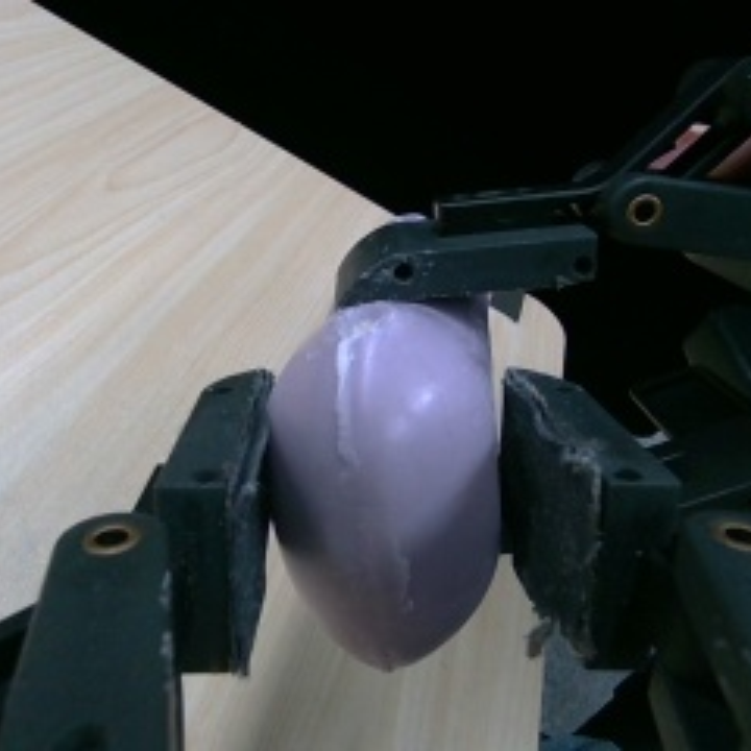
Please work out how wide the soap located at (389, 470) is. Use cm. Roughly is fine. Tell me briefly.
The real-world width of the soap located at (389, 470) is close to 3 cm.
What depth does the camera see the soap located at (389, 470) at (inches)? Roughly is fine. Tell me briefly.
The distance from the camera to the soap located at (389, 470) is 3 in.
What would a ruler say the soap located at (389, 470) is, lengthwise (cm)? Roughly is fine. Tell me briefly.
The true length of the soap located at (389, 470), not its pixel size, is 5 cm.
